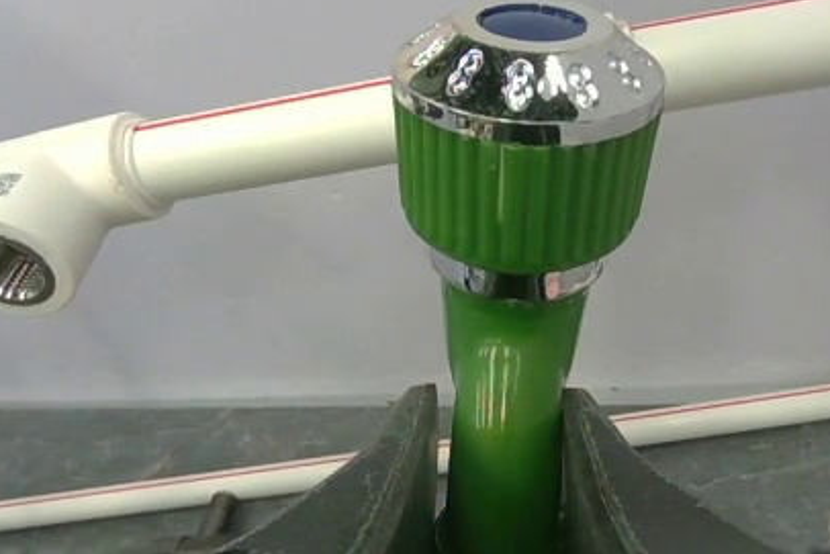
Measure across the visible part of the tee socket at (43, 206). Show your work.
Physical size ≈ 5.1 cm
Endpoints: (26, 138), (68, 300)
Size in pixels = sqrt((68 - 26)^2 + (300 - 138)^2) = 167 px
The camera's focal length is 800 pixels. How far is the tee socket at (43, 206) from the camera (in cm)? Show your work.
Distance from the camera = focal length * physical size / size in pixels = 800 * 5.1 / 167 = 24.4 cm
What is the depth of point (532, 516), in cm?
12.5
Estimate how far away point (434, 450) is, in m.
0.120
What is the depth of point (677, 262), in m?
0.588
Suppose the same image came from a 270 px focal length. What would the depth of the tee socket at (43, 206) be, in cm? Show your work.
Distance from the camera = focal length * physical size / size in pixels = 270 * 5.1 / 167 = 8.2 cm
